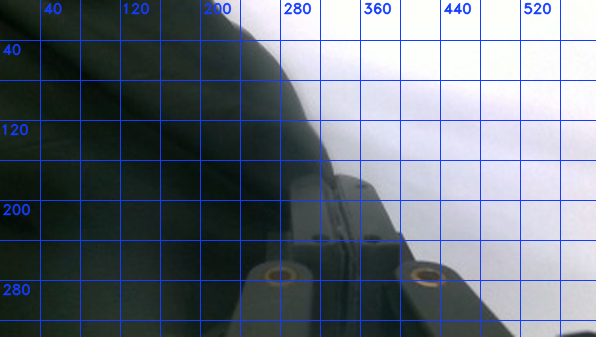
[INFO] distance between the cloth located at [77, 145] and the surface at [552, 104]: 0.19 meters
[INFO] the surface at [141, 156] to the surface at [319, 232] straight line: 0.11 meters
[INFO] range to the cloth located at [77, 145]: 0.17 meters
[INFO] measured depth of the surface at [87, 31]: 0.18 meters
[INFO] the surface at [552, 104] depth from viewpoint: 0.17 meters
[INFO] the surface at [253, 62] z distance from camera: 0.18 meters
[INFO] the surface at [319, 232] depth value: 0.08 meters
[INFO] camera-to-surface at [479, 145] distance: 0.17 meters
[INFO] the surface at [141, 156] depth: 0.17 meters
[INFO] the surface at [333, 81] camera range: 0.18 meters
